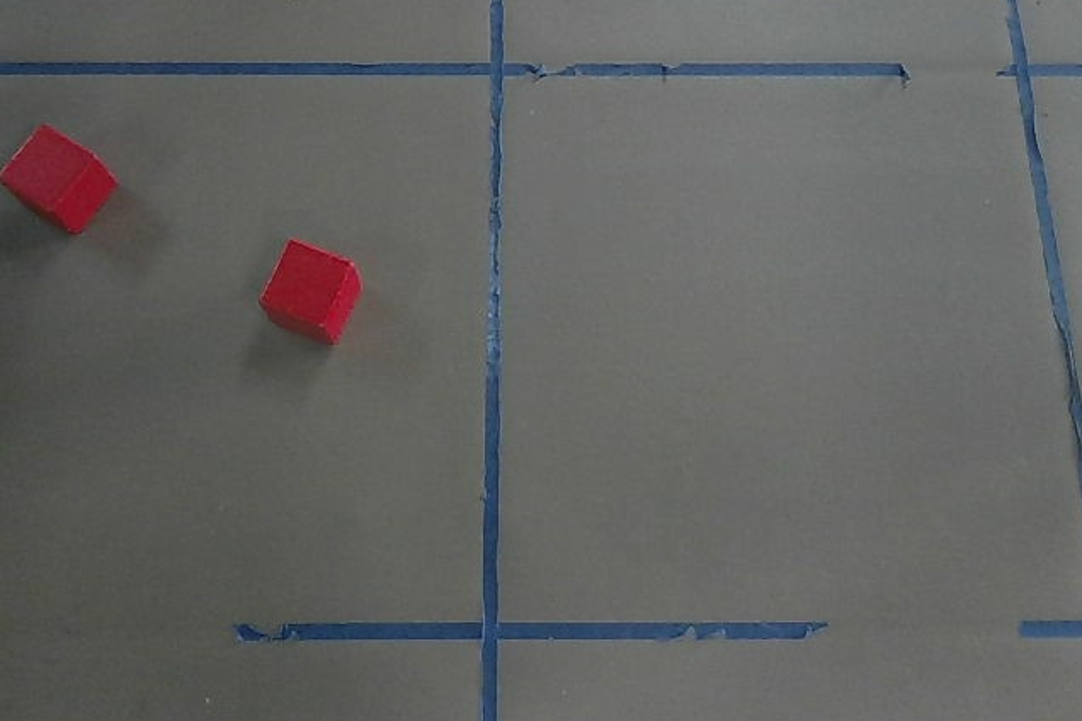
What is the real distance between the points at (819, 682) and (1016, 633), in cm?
13.2
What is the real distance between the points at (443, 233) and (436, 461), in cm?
16.2
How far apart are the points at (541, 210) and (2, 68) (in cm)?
42.1
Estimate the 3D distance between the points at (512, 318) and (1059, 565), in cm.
39.2
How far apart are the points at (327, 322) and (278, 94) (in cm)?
19.1
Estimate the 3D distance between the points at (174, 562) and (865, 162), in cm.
55.4
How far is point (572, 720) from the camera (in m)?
0.738
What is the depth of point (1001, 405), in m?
0.813
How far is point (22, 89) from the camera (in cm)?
88.9
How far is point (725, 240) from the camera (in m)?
0.856
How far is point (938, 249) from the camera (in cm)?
85.3
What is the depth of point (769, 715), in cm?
74.2
